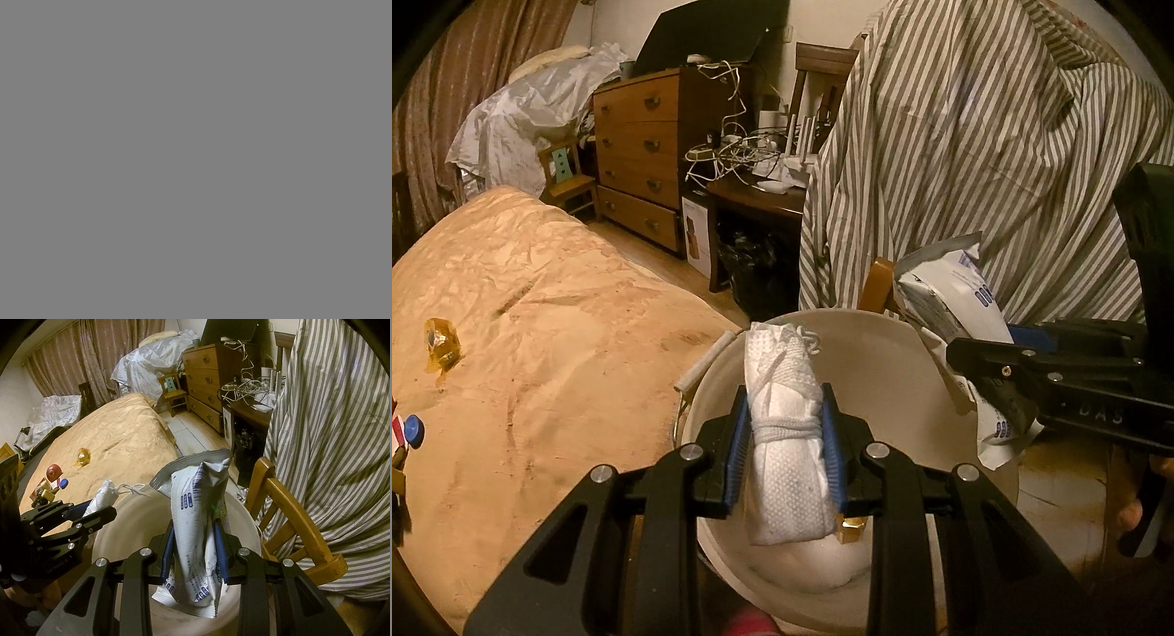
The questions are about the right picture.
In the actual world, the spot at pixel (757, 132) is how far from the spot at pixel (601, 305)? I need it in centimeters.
About 99.6 centimeters
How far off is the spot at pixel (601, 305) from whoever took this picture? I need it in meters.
About 0.269 meters
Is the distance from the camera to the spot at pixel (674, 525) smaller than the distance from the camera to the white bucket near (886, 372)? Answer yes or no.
Yes
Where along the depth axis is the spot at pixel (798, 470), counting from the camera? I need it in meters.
About 0.088 meters
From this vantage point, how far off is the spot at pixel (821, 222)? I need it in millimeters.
About 682 millimeters
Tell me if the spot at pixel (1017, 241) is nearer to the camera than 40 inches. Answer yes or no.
Yes
